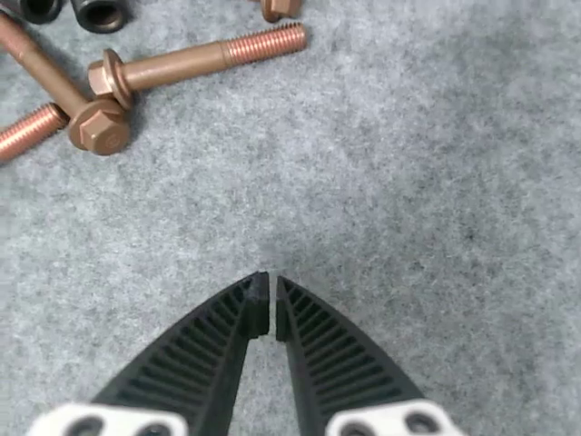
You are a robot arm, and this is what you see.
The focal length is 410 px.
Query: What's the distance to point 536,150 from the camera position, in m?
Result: Approx. 0.138 meters.
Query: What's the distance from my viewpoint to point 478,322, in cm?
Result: Approx. 13.2 centimeters.
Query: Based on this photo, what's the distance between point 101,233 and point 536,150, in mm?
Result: Approx. 151 millimeters.
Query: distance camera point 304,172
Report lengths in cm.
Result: Approx. 14.2 centimeters.
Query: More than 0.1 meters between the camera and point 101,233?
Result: Yes.
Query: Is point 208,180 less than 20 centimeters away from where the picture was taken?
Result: Yes.
